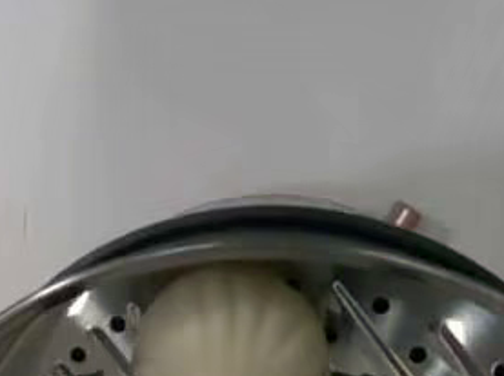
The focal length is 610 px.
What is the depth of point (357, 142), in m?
0.375
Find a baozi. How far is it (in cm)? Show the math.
Position in the image: (230, 353)
Edge pixels: (137, 352), (328, 352)
Size in pixels = 328 - 137 = 191 px
Real size ≈ 7.6 cm
Distance from the camera = focal length · real size / size in pixels = 610 · 7.6 / 191 = 24.3 cm
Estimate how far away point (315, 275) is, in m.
0.235
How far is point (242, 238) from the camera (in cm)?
17.2
